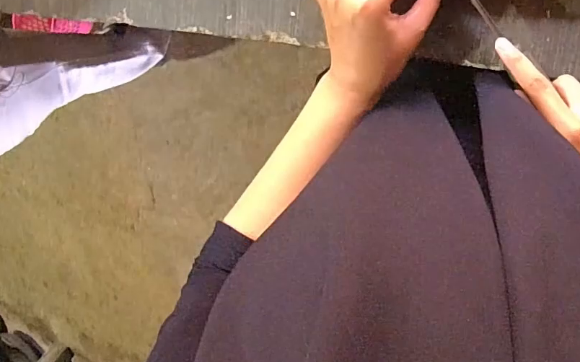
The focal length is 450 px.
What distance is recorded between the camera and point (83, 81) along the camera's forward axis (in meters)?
1.065

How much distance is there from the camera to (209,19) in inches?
15.22

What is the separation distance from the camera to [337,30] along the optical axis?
307 millimetres

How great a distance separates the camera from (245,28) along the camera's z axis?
1.257 feet

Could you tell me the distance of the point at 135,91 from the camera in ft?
5.249

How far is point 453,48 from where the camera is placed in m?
0.335

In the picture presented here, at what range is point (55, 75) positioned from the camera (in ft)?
3.088

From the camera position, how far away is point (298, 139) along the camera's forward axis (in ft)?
1.180
